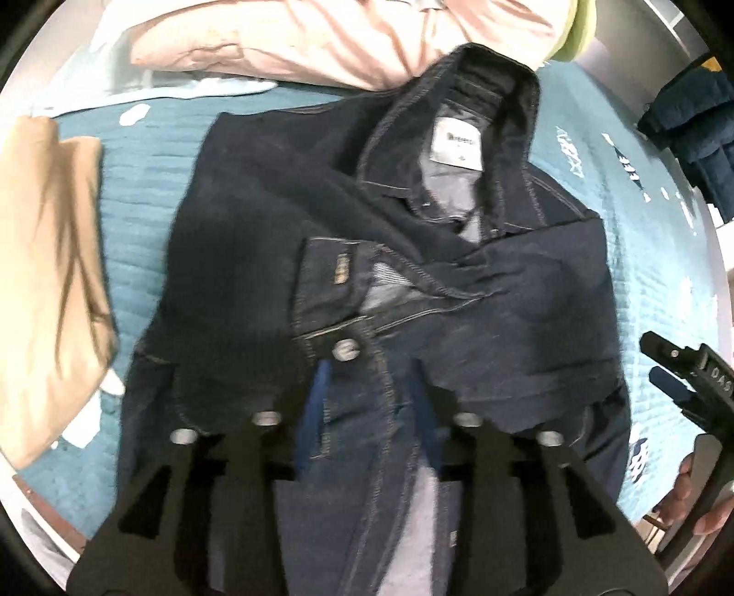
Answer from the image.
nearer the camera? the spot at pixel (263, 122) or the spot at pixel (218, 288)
The spot at pixel (218, 288)
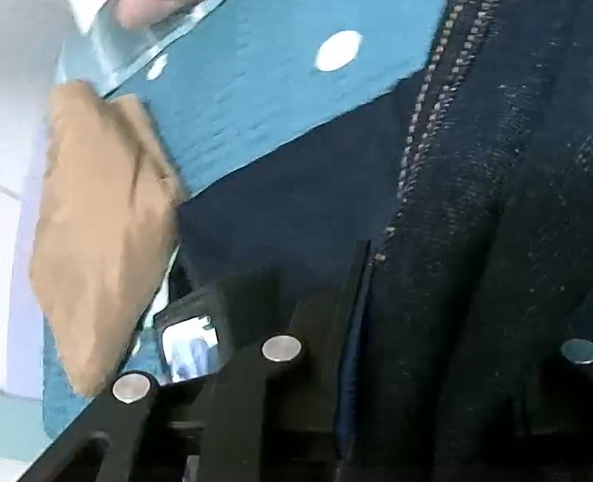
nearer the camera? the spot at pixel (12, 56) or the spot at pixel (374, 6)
The spot at pixel (374, 6)
